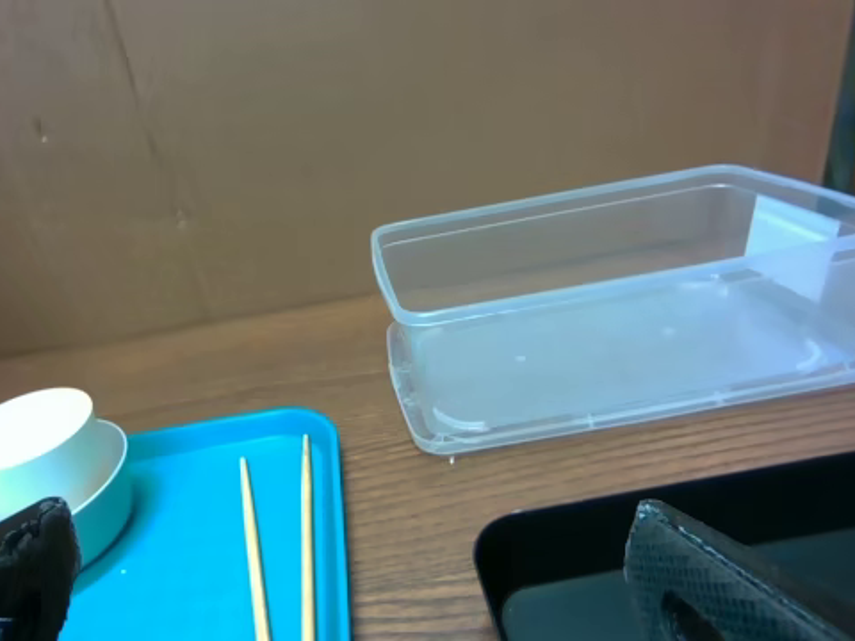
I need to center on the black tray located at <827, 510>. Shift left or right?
The black tray located at <827, 510>? right.
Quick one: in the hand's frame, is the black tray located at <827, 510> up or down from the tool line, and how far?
It's 12.7cm down.
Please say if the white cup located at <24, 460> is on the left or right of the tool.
It's left for the white cup located at <24, 460>.
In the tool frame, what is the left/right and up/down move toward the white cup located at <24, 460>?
It's 17.2cm left and 12.2cm down.
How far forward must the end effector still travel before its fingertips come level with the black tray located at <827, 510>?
Estimated 14.2cm.
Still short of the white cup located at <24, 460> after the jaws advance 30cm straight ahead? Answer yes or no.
No.
